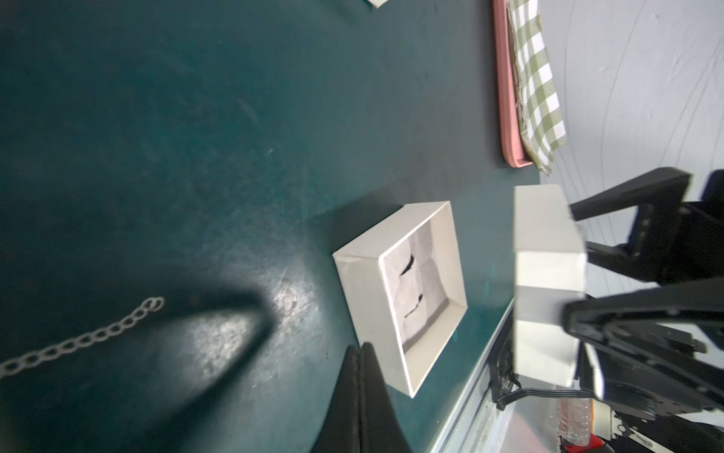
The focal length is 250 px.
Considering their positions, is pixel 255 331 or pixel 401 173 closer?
pixel 255 331

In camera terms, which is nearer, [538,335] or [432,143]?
[538,335]

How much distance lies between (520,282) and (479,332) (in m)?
0.183

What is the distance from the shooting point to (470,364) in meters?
0.254

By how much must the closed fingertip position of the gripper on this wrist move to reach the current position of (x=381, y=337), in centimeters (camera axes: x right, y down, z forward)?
(1.1, 0.4, 2.9)

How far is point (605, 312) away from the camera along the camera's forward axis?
0.107 m

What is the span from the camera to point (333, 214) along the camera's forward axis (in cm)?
12.8

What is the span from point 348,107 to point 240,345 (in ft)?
0.379

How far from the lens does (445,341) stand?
0.559ft

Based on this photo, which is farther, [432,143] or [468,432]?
[468,432]

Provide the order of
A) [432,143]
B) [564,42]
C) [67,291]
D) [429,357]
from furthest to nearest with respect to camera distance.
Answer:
[564,42] → [432,143] → [429,357] → [67,291]

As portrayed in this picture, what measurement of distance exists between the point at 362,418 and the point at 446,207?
5.14 inches

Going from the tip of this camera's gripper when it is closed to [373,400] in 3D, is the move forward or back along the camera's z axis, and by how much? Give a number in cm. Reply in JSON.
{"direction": "back", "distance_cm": 2.7}

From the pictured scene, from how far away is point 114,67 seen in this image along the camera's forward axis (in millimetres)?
72

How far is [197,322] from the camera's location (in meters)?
0.086

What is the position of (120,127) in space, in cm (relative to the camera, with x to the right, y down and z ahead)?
(-6.8, -2.4, 7.3)

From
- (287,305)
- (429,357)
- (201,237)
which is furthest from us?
(429,357)

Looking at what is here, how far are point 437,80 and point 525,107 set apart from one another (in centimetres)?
26.2

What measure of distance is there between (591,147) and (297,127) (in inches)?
23.62

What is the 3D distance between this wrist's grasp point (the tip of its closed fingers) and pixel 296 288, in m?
0.039

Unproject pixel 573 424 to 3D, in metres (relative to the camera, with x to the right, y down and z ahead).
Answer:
(0.513, 0.459, 0.604)

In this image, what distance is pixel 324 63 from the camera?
0.411ft

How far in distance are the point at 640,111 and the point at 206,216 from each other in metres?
0.652

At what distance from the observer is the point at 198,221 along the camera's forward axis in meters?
0.086

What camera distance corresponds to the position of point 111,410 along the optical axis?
71mm

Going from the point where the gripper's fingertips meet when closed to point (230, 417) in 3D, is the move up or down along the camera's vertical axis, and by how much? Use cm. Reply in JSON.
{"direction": "down", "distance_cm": 1.8}

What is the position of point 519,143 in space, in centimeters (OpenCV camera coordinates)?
(23.8, -10.4, 37.4)
